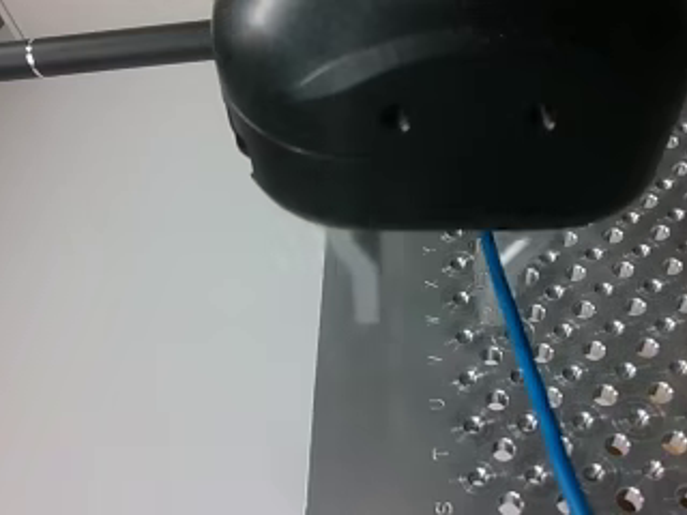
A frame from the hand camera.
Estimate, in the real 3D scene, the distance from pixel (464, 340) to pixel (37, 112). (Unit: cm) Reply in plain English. I get 35.6cm.
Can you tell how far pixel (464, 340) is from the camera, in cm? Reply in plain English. That's 26.8cm.
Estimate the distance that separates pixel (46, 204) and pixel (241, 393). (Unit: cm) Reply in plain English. It comes to 19.8cm.
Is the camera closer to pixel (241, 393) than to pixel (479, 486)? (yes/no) No
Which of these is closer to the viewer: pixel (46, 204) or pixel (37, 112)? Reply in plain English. Pixel (46, 204) is nearer.
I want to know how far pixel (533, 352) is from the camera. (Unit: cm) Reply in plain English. Estimated at 25.6cm.
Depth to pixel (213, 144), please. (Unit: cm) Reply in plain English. Roughly 42.5cm from the viewpoint.
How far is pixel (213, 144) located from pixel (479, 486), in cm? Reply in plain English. 28.3cm or so.
